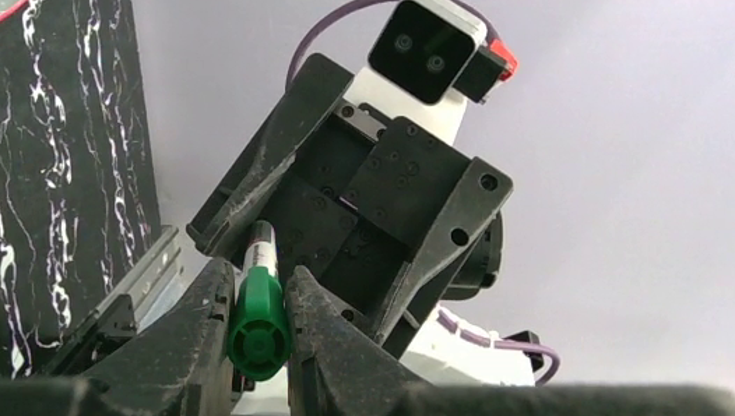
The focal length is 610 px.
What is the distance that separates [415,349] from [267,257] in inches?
11.50

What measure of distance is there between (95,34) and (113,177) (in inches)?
5.81

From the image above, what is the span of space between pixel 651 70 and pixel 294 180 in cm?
61.2

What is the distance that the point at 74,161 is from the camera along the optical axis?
0.52m

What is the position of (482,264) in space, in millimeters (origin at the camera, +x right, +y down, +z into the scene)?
(64, 33, 364)

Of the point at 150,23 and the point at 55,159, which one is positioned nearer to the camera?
the point at 55,159

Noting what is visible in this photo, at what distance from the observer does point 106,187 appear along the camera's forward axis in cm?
58.1

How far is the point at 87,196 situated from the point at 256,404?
352 mm

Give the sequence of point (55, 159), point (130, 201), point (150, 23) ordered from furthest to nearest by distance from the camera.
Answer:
point (150, 23)
point (130, 201)
point (55, 159)

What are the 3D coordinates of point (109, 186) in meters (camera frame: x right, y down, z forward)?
(-0.267, -0.022, 0.592)

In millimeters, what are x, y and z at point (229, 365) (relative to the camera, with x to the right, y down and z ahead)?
(-25, 29, 108)

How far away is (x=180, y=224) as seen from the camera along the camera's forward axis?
31.10 inches

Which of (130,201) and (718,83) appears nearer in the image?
(130,201)

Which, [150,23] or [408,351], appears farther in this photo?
[150,23]

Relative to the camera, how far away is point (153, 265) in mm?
712

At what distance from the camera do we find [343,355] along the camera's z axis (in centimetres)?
8.9

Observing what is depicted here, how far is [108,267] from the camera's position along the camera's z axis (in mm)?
582

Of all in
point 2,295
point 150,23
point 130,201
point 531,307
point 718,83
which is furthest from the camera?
point 531,307

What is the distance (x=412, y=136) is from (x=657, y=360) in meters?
0.73

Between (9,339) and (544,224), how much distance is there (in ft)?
2.06

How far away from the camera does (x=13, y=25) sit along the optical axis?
41.8 cm

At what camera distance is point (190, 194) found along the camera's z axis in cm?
77.3

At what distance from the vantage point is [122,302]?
599 millimetres
